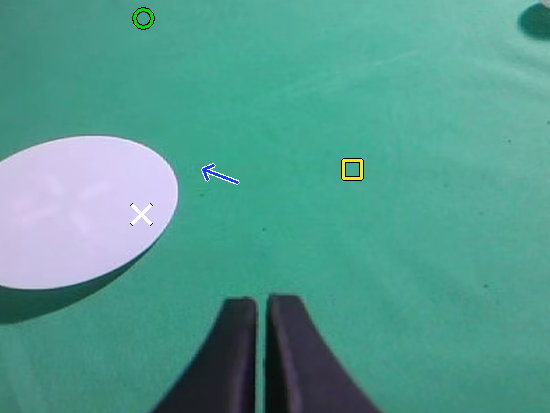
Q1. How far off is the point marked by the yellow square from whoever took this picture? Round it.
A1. Maybe 33 cm.

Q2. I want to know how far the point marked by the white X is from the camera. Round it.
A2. 33 cm.

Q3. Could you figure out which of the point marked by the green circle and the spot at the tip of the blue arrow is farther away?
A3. The more distant is the point marked by the green circle.

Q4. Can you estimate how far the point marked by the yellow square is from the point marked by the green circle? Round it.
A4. Roughly 27 cm in a straight line.

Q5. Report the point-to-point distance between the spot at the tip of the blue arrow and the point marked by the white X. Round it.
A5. Around 5 cm.

